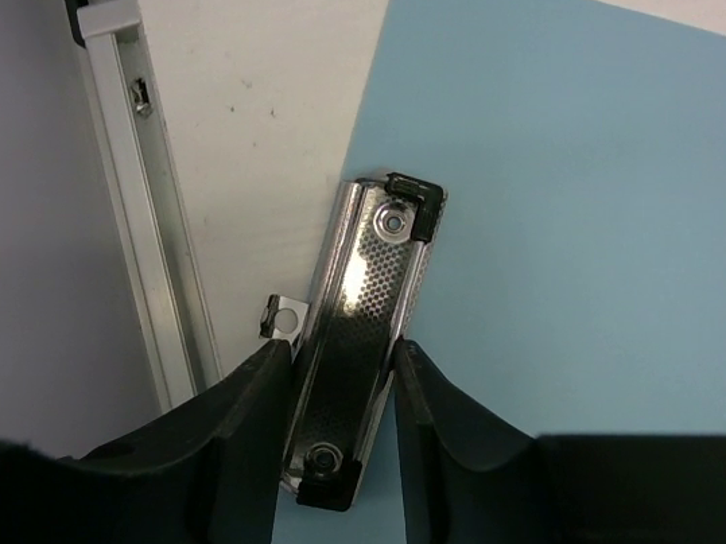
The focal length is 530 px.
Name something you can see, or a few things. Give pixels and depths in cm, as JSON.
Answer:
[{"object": "metal rail", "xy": [142, 167], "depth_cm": 15.4}]

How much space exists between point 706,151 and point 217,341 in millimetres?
136

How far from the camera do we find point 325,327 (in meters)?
0.135

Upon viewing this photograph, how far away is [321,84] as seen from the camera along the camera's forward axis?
13.7 centimetres

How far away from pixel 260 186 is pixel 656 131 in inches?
3.99

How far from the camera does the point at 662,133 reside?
132mm

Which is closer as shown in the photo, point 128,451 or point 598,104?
point 128,451

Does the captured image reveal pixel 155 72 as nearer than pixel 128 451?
No

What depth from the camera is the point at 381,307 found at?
5.27 inches

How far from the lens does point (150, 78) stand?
0.155 m

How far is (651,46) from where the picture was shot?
13.0cm

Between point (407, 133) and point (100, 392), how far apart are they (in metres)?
0.115

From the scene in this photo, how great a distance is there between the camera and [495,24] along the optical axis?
133 mm

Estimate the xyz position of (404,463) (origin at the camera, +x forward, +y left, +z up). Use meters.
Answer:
(0.113, -0.009, -0.042)

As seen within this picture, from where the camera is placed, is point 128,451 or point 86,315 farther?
point 86,315

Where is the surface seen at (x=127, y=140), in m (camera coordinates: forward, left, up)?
(0.154, 0.069, 0.038)

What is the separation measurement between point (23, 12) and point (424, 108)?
0.396 feet

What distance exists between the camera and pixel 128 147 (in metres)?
0.155
